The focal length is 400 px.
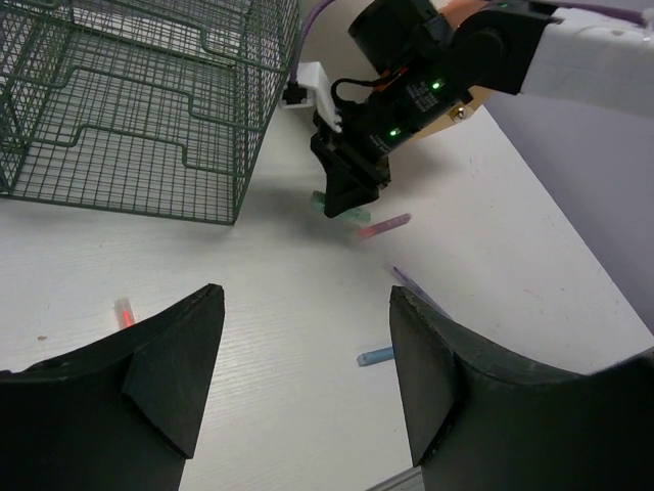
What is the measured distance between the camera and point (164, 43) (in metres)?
0.596

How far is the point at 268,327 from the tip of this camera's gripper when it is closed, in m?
0.284

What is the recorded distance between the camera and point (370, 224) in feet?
1.809

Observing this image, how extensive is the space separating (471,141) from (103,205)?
66.0 cm

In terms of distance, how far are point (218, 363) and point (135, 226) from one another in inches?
6.77

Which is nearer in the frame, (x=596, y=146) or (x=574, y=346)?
(x=574, y=346)

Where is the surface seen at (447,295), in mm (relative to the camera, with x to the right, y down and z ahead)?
(173, 62, 542)

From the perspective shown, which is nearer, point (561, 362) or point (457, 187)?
point (561, 362)

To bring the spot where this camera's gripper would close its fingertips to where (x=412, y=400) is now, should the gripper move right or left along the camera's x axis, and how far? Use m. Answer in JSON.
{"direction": "right", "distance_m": 0.031}

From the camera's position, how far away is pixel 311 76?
377 millimetres

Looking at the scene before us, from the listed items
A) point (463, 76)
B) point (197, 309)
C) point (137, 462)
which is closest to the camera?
point (137, 462)

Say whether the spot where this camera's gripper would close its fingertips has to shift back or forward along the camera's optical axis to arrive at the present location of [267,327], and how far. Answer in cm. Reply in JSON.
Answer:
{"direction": "forward", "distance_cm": 27.2}

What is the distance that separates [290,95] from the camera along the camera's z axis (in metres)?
0.384

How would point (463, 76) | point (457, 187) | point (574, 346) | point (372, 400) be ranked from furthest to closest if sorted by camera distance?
1. point (457, 187)
2. point (574, 346)
3. point (372, 400)
4. point (463, 76)

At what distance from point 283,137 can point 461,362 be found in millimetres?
546

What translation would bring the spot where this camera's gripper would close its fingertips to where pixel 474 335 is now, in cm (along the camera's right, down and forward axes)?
(4.2, 0.3, -5.5)

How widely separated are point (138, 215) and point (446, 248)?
0.416 meters

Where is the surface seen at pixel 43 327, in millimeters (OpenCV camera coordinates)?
(-239, 68, 344)

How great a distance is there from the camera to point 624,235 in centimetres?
73.6

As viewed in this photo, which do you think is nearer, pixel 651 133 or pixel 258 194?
pixel 258 194

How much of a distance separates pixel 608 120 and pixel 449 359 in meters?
0.874

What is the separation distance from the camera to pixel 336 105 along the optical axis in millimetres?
414

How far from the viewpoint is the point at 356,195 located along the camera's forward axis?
18.21 inches

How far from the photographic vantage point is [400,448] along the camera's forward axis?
1.337 feet

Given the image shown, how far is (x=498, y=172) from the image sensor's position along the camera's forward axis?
0.762 m

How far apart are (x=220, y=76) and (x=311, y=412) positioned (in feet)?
1.624

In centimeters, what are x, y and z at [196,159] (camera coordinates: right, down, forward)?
(-15.4, -11.3, 50.3)
